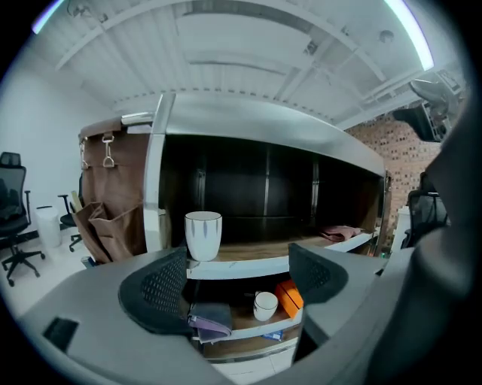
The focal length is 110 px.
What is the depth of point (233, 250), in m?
0.26
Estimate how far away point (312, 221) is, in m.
0.55
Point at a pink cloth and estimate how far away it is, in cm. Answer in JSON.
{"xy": [339, 232], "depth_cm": 29.3}
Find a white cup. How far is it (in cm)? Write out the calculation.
Position in the image: (202, 234)
Edges: (185, 236), (221, 236)
Span in the image = 221 − 185 = 36 px
Real span ≈ 7.1 cm
Distance = focal length × real span / span in the image = 110 × 7.1 / 36 = 21.7 cm
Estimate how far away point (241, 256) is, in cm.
22.7
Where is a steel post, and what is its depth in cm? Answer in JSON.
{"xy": [157, 188], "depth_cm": 15.4}
